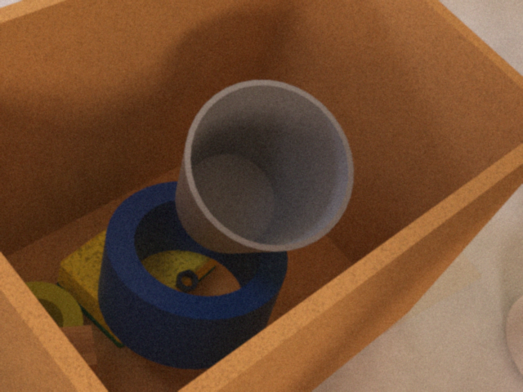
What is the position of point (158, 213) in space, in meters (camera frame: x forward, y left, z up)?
(0.518, 0.063, -0.011)

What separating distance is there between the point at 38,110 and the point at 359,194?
0.781 ft

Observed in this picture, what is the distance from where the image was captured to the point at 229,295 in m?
0.47

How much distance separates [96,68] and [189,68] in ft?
0.28

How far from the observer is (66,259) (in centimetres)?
53.1

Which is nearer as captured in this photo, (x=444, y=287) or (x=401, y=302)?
(x=401, y=302)

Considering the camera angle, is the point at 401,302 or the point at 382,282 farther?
the point at 401,302

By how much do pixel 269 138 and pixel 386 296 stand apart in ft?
0.37

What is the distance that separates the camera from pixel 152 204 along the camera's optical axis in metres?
0.51

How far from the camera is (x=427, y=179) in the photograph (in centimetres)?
53.8

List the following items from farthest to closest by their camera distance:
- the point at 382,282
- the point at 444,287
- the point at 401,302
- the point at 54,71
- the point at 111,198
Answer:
the point at 444,287, the point at 111,198, the point at 401,302, the point at 54,71, the point at 382,282

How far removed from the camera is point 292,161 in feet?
1.60

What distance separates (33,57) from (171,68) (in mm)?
118

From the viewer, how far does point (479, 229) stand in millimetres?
525

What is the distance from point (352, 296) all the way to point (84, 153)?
0.23 metres

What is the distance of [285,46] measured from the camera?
22.89 inches

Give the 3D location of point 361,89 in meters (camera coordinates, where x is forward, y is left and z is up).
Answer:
(0.546, -0.065, 0.069)

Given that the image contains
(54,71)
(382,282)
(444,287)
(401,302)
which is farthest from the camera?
(444,287)

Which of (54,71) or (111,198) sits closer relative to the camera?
(54,71)

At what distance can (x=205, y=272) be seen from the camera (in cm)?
57.8

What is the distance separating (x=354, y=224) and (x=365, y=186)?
0.127ft

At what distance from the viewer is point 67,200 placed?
1.821 feet

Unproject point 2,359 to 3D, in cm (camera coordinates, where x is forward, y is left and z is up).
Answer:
(34.6, 10.6, -6.7)
